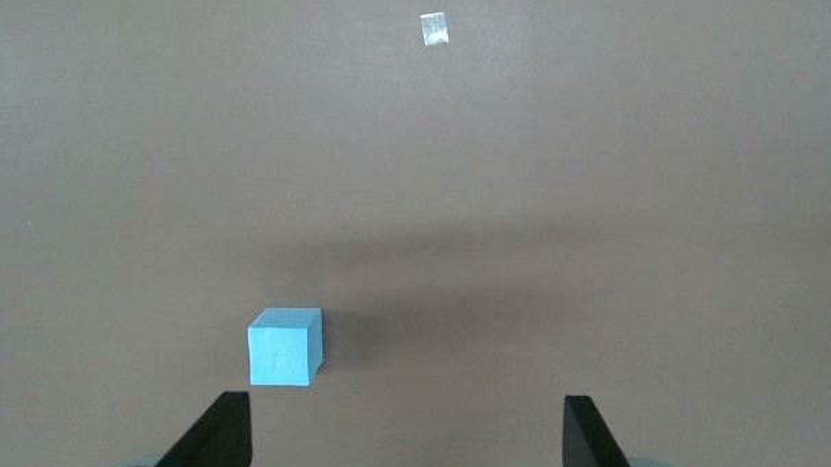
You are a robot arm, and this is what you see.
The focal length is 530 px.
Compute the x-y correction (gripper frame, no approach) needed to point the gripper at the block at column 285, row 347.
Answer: Left: 5.7 in, down: 4.3 in.
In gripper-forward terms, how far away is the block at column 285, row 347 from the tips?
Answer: 13.7 in.
